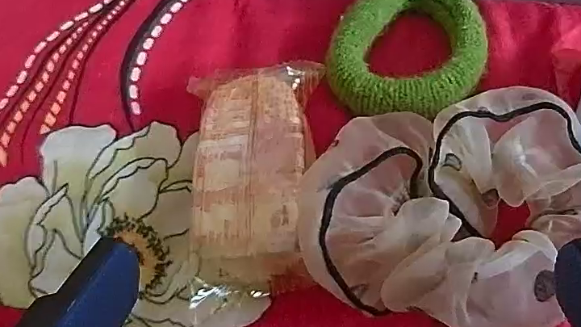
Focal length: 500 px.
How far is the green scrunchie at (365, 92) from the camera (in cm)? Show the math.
Physical span ~ 6.7 cm
Edge pixels: (332, 39), (487, 48)
Span in pixels = sqrt((487 - 332)**2 + (48 - 39)**2) = 155 px
Distance from the camera = focal length * physical span / span in pixels = 500 * 6.7 / 155 = 21.6 cm
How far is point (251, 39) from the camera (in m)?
0.230
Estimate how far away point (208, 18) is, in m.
0.237
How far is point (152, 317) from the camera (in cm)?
15.4
